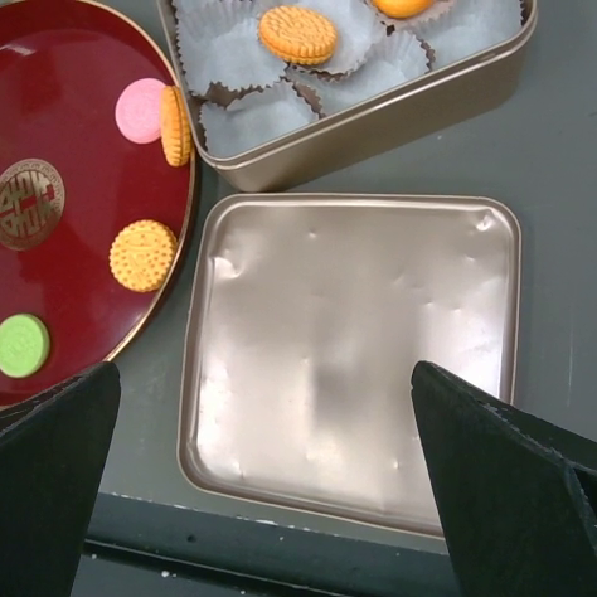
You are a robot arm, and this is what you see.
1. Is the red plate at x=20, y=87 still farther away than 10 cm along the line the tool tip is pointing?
Yes
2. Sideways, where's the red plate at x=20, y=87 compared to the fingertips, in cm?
Should be 19.7 cm to the left.
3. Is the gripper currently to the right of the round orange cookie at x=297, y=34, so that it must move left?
No
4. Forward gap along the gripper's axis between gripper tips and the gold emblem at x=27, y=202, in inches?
The gold emblem at x=27, y=202 is 8.6 in ahead.
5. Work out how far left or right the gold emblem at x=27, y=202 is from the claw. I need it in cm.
Close to 18.4 cm to the left.
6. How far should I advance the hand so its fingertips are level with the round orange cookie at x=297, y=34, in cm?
Around 24.2 cm to go.
